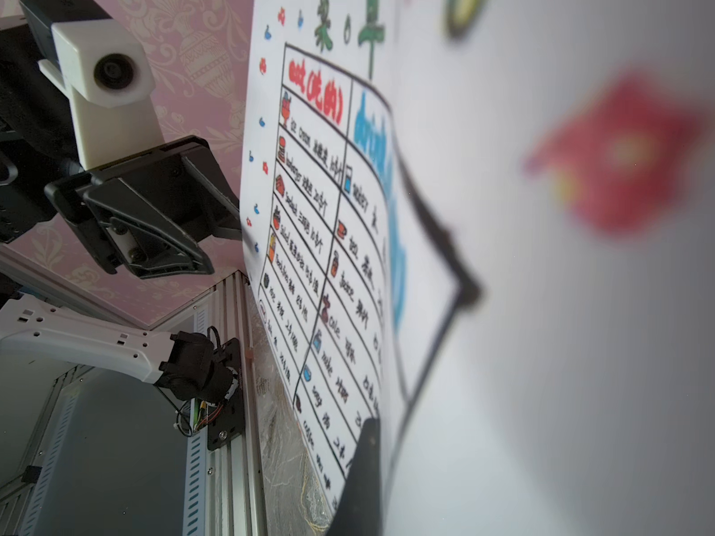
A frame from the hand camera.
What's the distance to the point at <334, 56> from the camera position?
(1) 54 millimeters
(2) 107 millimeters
(2) 107 millimeters
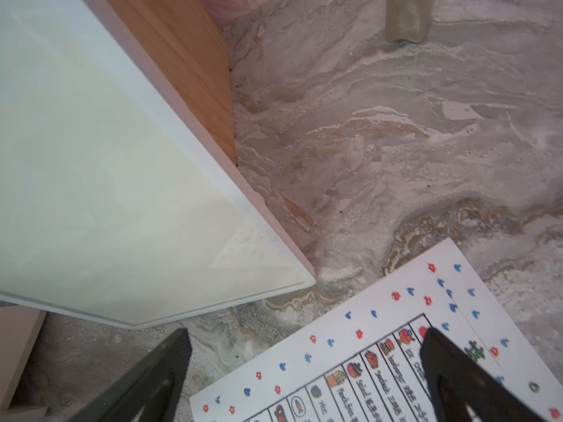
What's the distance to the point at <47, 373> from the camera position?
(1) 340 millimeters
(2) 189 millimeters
(1) 340 millimeters
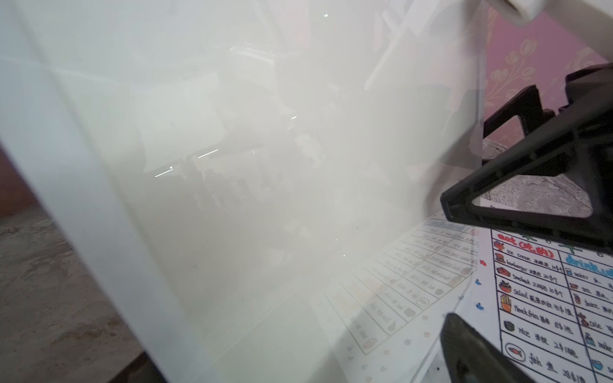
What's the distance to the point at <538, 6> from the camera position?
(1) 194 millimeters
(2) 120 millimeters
(2) 120 millimeters
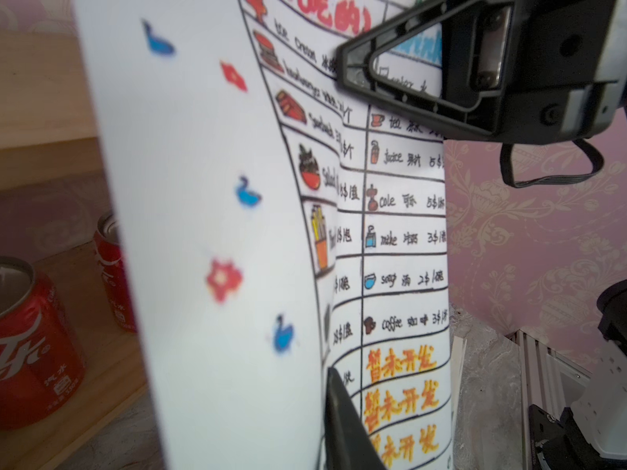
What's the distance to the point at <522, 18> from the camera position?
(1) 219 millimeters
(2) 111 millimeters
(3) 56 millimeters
(2) 111 millimeters
